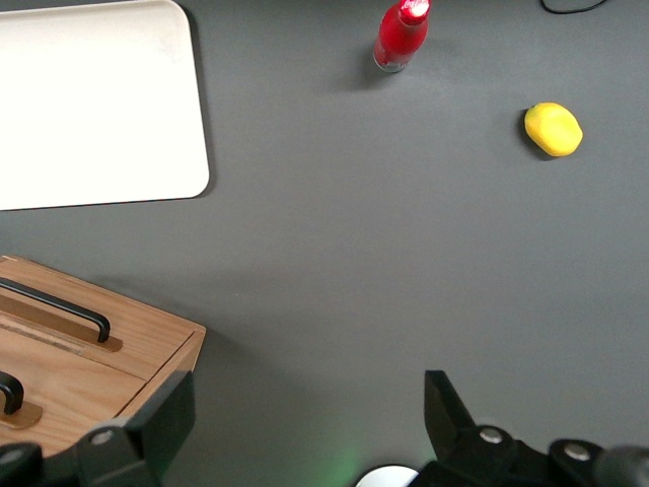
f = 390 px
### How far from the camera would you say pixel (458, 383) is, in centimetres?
It's 64.4 centimetres away.

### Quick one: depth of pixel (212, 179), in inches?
Depth: 22.6 inches.

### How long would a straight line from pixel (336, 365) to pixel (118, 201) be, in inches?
roughly 16.7 inches

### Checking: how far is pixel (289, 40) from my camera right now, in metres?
It's about 0.527 metres away.

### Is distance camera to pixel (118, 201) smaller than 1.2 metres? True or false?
true

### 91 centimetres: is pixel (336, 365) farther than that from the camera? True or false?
false

